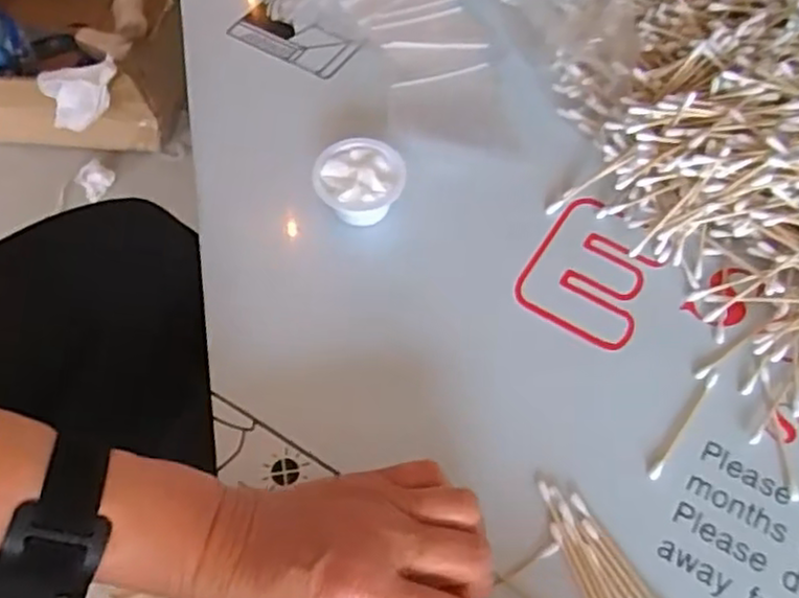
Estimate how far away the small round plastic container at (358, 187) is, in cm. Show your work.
Endpoints: (311, 179), (405, 179)
True size ≈ 5.8 cm
Size in the image = 405 − 311 = 94 px
Focal length ≈ 730 px
Distance from the camera = focal length × true size / size in the image = 730 × 5.8 / 94 = 45.0 cm
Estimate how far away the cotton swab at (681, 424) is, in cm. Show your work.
Endpoints: (715, 372), (651, 480)
True size ≈ 6.5 cm
Size in the image = √((715 − 651)² + (480 − 372)²) = 126 px
Distance from the camera = focal length × true size / size in the image = 730 × 6.5 / 126 = 37.7 cm
